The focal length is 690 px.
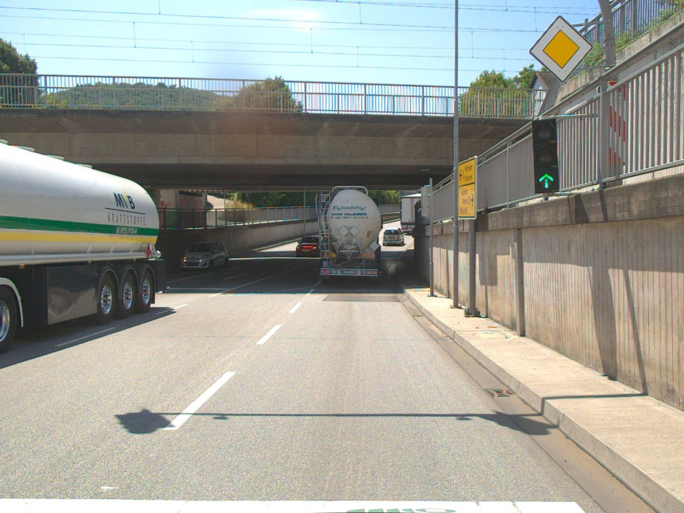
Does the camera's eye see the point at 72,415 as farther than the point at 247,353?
No

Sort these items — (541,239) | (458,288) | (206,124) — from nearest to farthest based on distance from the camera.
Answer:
(541,239) < (458,288) < (206,124)

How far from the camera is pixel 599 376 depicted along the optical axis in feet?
26.0

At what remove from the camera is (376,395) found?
305 inches

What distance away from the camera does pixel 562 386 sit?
7.42 metres

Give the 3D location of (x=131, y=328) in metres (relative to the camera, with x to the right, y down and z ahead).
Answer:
(-4.40, 1.43, 14.63)

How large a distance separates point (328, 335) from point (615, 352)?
6641mm

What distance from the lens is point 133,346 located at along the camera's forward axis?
11923 mm

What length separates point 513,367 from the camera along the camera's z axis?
8850 millimetres

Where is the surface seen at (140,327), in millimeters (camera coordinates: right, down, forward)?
(-4275, 1445, 14822)

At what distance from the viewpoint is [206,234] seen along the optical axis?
47.8 metres

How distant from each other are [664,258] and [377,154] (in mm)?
24298

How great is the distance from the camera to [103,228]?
1449cm

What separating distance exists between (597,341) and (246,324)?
875 cm

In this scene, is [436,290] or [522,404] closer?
[522,404]

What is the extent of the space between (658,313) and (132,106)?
23203mm

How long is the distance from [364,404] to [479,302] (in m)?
9.61

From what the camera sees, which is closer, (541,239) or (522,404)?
(522,404)

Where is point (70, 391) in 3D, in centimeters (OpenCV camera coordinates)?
(-309, 147, 800)

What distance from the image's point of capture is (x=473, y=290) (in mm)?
15477

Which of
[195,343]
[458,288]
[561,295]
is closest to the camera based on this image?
[561,295]

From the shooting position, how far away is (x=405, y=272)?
3534 centimetres

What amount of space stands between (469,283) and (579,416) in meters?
11.5
